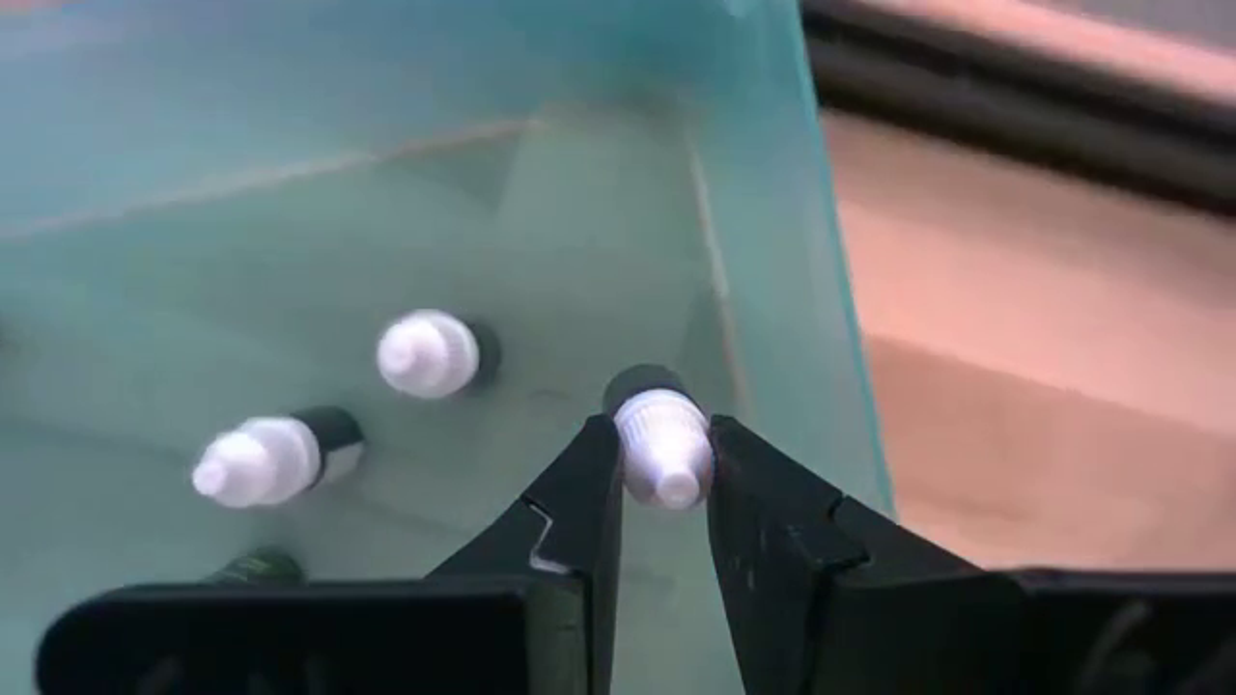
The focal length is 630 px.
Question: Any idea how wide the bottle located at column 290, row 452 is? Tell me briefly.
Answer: Somewhere near 1.8 centimetres.

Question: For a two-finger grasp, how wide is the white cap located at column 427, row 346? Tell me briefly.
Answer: 1.9 centimetres or so.

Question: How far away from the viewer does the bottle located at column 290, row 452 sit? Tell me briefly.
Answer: 12.9 centimetres from the camera.

